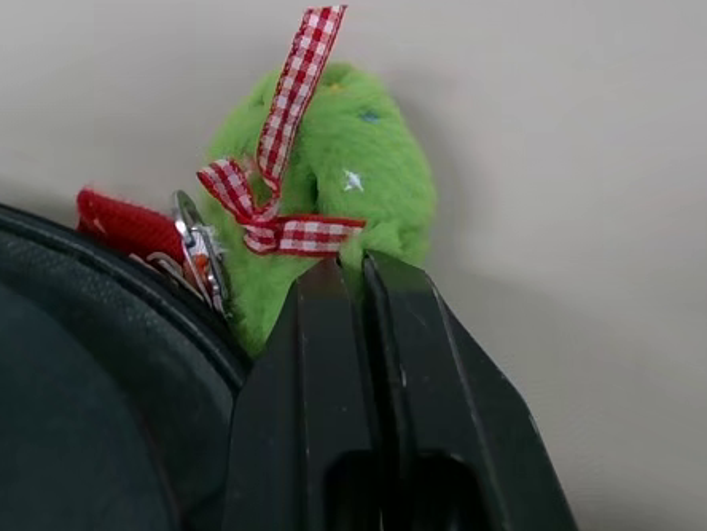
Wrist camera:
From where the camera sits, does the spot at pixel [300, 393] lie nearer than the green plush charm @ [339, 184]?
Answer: Yes.
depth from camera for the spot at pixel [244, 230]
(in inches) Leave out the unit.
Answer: 4.1
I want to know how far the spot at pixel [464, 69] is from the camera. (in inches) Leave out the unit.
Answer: 4.8
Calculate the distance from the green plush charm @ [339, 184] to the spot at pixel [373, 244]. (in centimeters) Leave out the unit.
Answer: 1.1
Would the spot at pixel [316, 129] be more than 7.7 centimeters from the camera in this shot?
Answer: Yes.
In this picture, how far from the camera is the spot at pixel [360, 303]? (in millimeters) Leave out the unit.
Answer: 91
